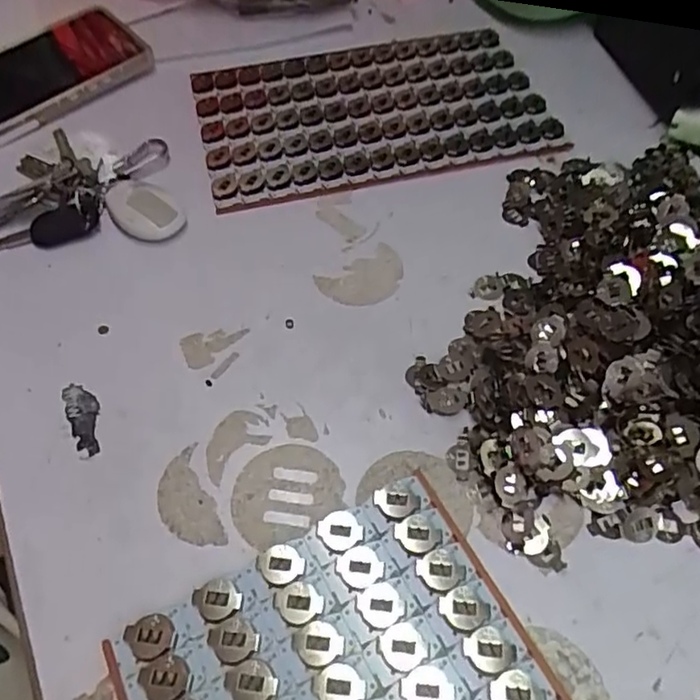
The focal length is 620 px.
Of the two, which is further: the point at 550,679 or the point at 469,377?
the point at 469,377

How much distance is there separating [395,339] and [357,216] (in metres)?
0.097

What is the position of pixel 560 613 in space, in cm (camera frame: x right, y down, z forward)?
(9.1, 11.3, 26.5)

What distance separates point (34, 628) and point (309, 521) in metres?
0.126

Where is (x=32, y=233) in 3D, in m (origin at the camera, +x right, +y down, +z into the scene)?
(-0.204, -0.075, 0.395)

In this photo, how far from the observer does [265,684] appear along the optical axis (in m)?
0.247

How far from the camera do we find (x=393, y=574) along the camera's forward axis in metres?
0.270

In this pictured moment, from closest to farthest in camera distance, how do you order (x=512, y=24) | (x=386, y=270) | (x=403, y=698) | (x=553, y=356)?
(x=403, y=698)
(x=553, y=356)
(x=386, y=270)
(x=512, y=24)

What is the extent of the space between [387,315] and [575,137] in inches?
7.69

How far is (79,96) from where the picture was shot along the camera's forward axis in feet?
1.520

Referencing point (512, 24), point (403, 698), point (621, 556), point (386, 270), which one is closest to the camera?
point (403, 698)

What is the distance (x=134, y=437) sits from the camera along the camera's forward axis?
1.033 feet

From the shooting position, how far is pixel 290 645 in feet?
0.837

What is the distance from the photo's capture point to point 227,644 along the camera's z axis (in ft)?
0.838

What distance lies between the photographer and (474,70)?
45.5 centimetres

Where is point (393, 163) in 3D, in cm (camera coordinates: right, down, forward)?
(2.9, -12.4, 40.8)

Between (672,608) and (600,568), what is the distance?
0.032m

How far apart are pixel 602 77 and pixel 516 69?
64 millimetres

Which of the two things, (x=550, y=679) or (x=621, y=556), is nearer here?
(x=550, y=679)

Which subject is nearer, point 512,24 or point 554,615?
point 554,615

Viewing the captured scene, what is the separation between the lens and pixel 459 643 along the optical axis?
9.96 inches

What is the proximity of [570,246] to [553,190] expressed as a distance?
0.161 ft

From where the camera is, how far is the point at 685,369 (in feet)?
0.966
